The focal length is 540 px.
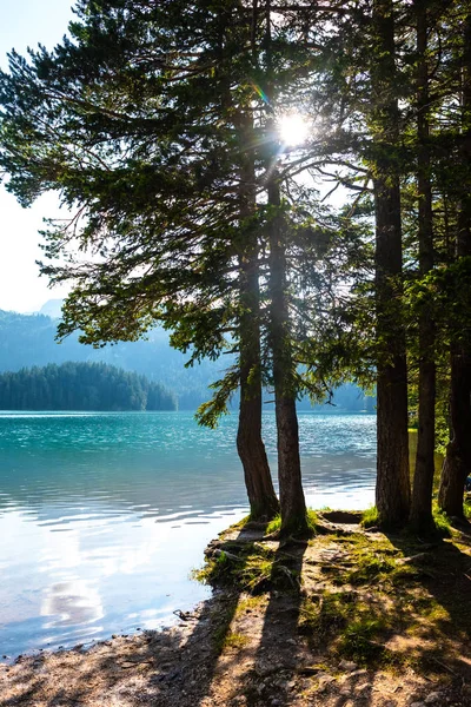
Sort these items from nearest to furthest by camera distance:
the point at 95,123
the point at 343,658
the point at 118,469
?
1. the point at 343,658
2. the point at 95,123
3. the point at 118,469

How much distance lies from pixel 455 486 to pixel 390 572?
4.78 metres

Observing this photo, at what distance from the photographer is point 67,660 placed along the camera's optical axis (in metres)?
6.88

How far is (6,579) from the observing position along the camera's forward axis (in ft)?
36.4

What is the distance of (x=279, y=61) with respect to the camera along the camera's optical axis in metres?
8.20

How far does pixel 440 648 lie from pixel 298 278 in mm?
6336

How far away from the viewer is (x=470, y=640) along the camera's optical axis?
5766 mm

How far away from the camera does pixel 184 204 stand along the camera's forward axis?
978 cm

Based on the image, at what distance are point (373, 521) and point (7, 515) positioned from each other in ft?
42.1

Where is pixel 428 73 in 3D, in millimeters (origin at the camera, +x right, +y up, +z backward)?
(3705, 5382, -10406)

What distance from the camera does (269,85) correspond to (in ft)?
27.0

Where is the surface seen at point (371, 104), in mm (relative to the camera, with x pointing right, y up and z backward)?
(2195, 4019, -8727)

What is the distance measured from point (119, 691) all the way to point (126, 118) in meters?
9.15

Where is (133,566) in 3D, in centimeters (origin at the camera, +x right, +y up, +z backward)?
(-227, -474, -1207)

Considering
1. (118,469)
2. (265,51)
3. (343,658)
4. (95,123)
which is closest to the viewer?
(343,658)

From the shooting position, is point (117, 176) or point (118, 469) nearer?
point (117, 176)

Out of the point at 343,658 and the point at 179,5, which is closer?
the point at 343,658

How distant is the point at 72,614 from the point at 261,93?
8975mm

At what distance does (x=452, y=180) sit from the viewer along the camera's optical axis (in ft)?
26.7

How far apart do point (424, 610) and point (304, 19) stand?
920 centimetres

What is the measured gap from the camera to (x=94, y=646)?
7.43 m

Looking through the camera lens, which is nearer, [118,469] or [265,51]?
[265,51]

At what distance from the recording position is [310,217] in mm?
10336
